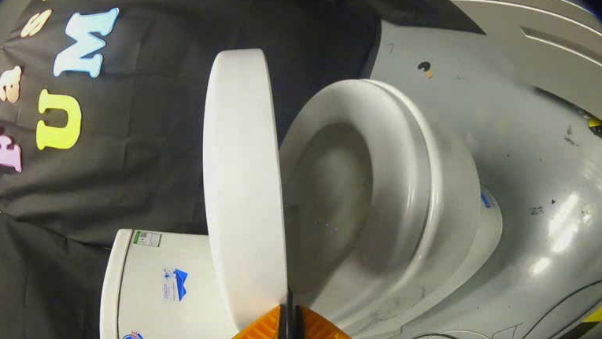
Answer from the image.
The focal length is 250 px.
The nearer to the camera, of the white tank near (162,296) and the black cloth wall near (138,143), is the white tank.
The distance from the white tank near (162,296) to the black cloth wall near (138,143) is 0.88 m.
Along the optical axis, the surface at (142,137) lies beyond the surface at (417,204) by 0.80 m.
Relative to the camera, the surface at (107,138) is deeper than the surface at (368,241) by 0.71 m.
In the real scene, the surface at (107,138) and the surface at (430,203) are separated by 1.26 m, point to point.
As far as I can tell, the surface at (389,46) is 1.00 m from the camera.
